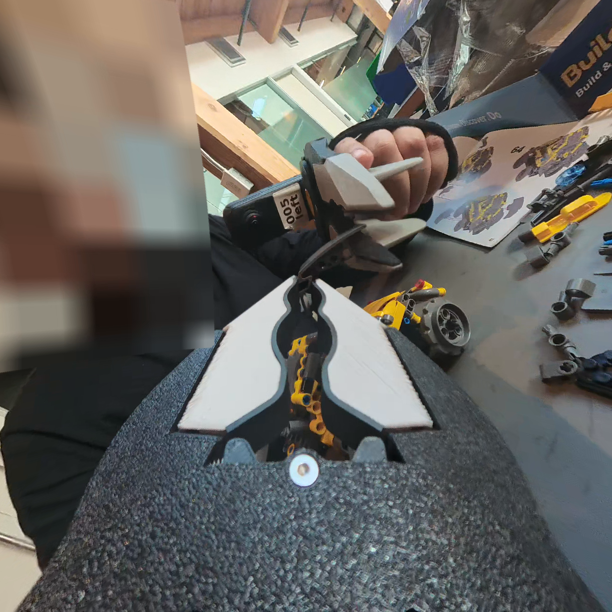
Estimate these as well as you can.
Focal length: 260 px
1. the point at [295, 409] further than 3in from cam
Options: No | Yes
Yes
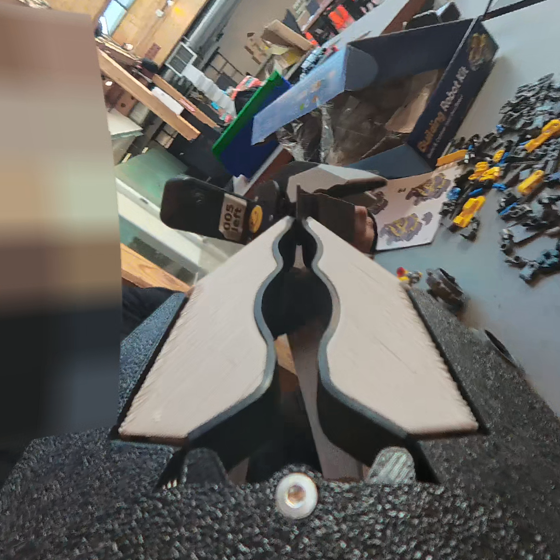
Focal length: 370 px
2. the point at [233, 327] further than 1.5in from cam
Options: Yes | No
Yes
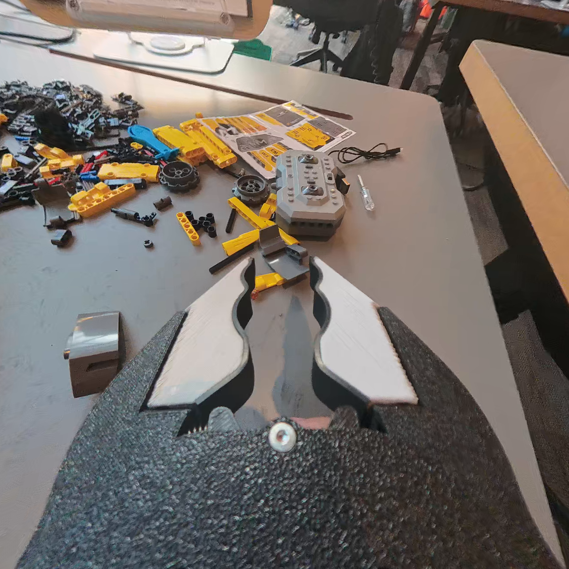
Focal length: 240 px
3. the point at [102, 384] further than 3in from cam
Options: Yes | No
Yes
